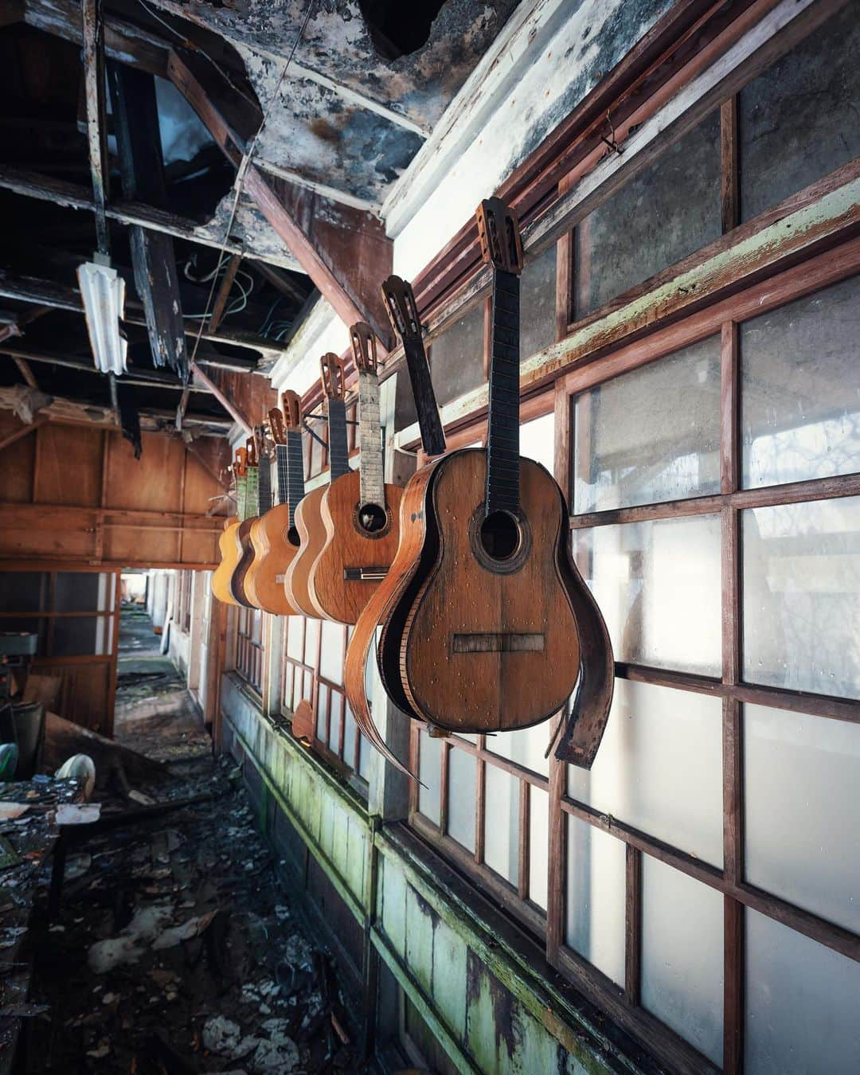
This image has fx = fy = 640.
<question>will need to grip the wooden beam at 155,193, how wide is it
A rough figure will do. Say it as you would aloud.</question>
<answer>seventeen centimetres</answer>
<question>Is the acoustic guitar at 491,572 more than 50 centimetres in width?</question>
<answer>nope</answer>
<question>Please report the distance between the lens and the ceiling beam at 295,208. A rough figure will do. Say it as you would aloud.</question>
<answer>two hundred nineteen centimetres</answer>
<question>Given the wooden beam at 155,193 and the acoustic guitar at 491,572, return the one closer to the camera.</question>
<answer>the acoustic guitar</answer>
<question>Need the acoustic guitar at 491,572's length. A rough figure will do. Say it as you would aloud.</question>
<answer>ninety-seven centimetres</answer>
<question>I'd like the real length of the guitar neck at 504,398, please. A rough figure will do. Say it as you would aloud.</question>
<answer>forty-six centimetres</answer>
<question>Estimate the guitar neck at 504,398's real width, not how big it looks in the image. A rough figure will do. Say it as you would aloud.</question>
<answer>five centimetres</answer>
